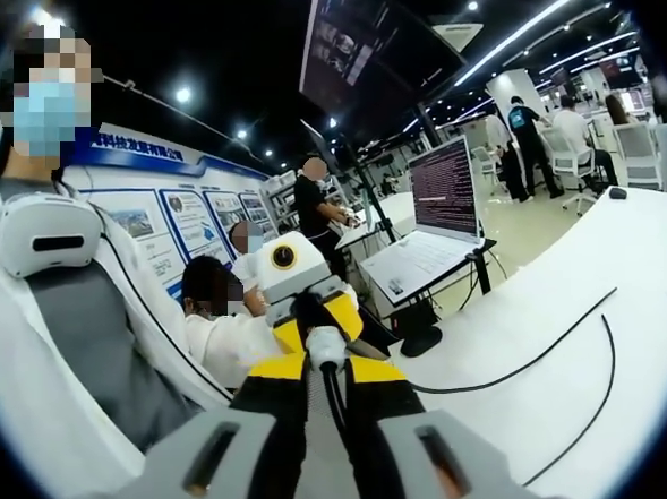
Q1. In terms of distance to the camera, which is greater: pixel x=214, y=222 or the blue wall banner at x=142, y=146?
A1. pixel x=214, y=222

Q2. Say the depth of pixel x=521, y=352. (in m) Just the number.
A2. 0.309

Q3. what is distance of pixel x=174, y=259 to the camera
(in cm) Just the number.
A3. 159.3

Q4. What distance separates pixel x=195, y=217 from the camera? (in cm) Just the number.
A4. 212.1

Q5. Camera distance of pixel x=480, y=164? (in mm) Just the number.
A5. 3929

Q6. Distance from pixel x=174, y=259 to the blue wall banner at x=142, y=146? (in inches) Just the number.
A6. 49.4

